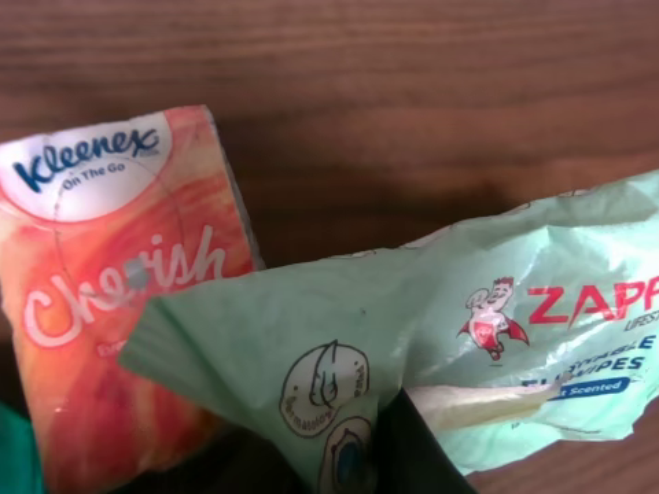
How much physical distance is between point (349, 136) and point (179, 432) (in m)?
0.103

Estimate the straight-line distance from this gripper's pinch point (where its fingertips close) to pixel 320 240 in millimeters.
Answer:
51

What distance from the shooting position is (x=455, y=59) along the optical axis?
170 mm

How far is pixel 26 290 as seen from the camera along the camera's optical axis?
8.7 cm

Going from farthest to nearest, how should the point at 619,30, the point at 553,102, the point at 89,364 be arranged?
1. the point at 619,30
2. the point at 553,102
3. the point at 89,364

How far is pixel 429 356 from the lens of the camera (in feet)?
0.254

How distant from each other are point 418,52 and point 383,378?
0.452 feet

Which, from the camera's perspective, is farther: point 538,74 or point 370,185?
point 538,74

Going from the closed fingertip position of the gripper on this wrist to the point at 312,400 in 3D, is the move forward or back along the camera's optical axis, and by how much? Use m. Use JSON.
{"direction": "back", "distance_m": 0.032}

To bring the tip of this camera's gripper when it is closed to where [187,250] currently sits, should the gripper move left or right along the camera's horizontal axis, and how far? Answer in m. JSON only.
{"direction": "left", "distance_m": 0.029}

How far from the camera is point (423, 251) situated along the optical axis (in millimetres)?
79

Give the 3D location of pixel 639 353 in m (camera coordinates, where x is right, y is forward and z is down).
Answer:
(0.059, 0.084, 0.020)

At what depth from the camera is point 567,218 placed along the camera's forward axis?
8.3 cm

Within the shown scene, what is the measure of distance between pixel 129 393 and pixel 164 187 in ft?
0.139

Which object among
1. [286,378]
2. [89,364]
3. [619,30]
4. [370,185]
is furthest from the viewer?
[619,30]

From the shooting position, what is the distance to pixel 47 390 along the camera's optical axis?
83mm

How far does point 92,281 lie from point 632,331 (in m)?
0.104

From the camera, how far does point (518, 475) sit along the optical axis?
0.118 metres

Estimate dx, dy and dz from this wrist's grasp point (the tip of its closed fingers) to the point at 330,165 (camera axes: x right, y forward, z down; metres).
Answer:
(0.001, 0.046, -0.060)

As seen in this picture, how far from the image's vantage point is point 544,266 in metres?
0.079

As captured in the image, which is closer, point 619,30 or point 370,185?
point 370,185

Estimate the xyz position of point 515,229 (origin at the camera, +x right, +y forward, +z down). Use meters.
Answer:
(0.034, 0.080, -0.003)

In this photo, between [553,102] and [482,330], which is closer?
[482,330]

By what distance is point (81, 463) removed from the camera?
7.7 centimetres

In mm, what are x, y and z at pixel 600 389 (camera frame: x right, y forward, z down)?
(53, 87, 28)

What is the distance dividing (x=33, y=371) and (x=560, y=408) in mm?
102
